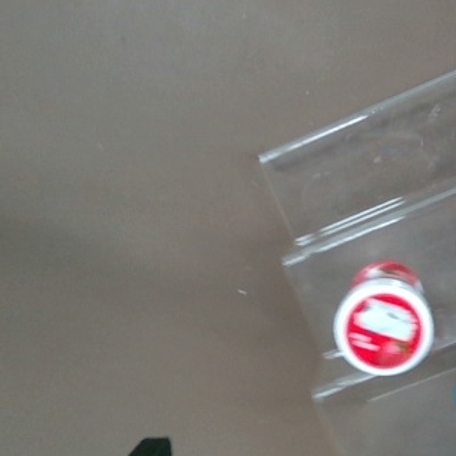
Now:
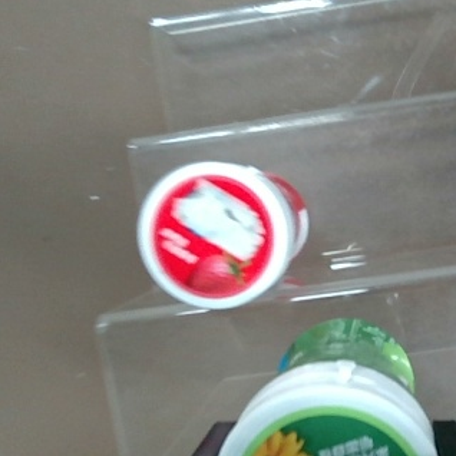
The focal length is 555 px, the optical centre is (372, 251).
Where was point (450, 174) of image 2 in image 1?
out of view
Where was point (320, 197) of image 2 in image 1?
[424, 267]
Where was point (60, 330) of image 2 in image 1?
[244, 394]
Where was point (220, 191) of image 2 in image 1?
[381, 303]
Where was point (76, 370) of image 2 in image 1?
[262, 420]
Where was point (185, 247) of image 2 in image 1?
[368, 341]
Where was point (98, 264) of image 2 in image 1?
[259, 340]
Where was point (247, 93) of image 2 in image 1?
[338, 190]
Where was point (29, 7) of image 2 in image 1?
[165, 168]
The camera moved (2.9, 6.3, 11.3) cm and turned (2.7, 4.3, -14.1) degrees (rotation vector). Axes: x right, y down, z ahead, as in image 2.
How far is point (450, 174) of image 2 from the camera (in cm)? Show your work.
In image 1: out of view, so can't triangulate
Depth ≈ 28.7 cm
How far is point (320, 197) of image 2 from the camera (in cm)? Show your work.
In image 1: (424, 267)
Lens distortion: small
Corrected for the turn = (424, 267) rotated by (-2.7, -4.3, 14.1) degrees = (374, 300)
Shift in y = 300 - 197 = 103 px
Pixels from centre = 300 - 251 = 49 px
Depth = (focal length × move down - pixels from centre × move ahead) / shift = (555 × 6.3 - 49 × 11.3) / 103 = (3496.5 - 553.7) / 103 = 2942.8 / 103 = 28.6 cm
